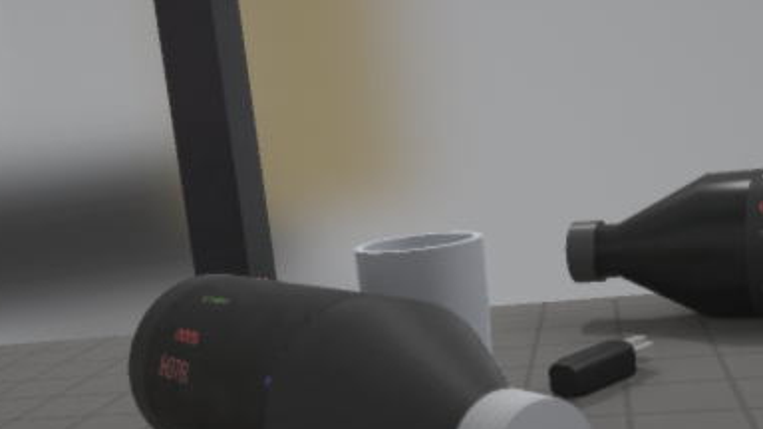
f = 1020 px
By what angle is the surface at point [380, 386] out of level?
around 51 degrees
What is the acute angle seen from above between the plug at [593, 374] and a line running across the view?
around 43 degrees
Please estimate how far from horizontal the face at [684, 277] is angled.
around 75 degrees
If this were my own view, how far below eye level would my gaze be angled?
around 5 degrees
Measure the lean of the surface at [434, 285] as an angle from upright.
around 1 degree
